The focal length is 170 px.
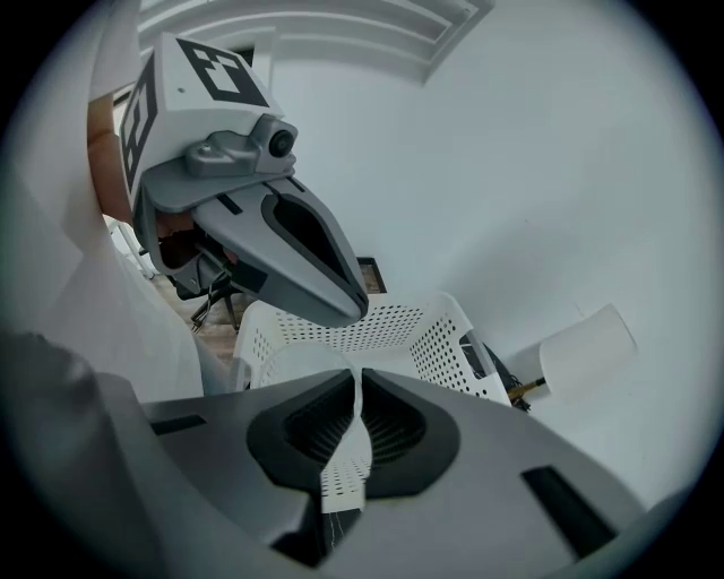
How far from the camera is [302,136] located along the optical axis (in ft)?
2.760

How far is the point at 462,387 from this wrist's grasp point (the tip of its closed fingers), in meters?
0.267

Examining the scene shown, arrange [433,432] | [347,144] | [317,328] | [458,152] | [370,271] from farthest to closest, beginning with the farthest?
[370,271], [347,144], [458,152], [317,328], [433,432]

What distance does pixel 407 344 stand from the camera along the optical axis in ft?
1.395

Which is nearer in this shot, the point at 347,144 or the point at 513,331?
the point at 513,331

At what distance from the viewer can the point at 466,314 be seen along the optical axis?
0.622 metres

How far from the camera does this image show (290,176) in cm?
11.2

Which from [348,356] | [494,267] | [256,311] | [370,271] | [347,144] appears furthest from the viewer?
[370,271]

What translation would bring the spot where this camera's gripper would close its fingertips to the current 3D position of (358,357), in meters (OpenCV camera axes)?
(-0.007, 0.118, 0.288)

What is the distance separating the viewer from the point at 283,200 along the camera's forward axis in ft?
0.320

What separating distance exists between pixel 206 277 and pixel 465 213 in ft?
2.584

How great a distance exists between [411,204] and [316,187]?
69.6 centimetres

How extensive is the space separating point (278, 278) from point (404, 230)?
105.1cm

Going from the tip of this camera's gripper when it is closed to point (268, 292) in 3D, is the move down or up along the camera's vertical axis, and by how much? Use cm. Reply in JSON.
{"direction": "up", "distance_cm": 5.0}

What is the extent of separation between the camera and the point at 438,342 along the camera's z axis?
0.325m

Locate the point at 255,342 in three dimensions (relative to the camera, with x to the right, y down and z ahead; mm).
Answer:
(-156, 79, 216)

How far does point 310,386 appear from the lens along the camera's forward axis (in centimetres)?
7.9

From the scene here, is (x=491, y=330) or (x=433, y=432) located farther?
(x=491, y=330)

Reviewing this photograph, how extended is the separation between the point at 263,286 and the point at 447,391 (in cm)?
10.4

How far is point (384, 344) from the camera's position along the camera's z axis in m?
0.404

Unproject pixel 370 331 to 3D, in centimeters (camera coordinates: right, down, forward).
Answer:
(1.4, 9.2, 34.3)

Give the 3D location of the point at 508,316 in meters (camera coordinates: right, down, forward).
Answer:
(0.473, 0.094, 0.458)

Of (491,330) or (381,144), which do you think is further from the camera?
(381,144)

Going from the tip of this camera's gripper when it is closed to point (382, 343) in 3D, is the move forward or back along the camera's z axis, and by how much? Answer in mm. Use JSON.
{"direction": "forward", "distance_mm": 291}

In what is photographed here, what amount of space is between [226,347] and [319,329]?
1124 mm

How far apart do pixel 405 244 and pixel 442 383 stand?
85.1cm

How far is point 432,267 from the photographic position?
2.629 ft
